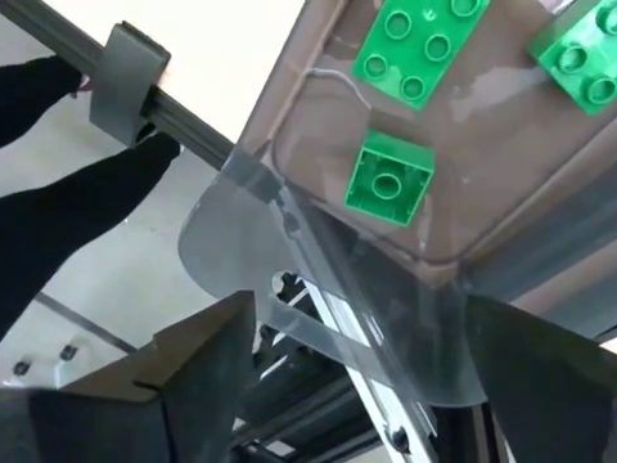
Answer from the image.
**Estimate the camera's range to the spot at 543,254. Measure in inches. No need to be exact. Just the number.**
8

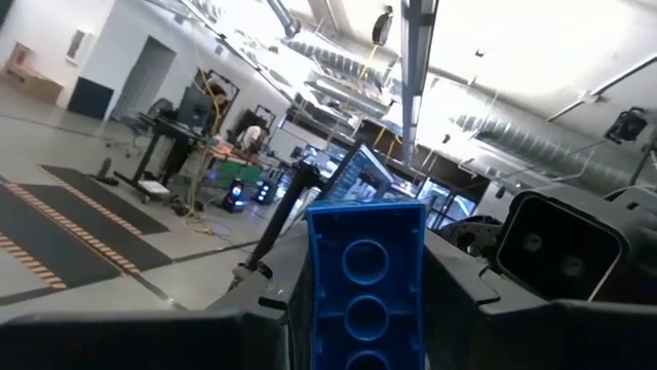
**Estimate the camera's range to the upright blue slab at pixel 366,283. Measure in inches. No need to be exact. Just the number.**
3

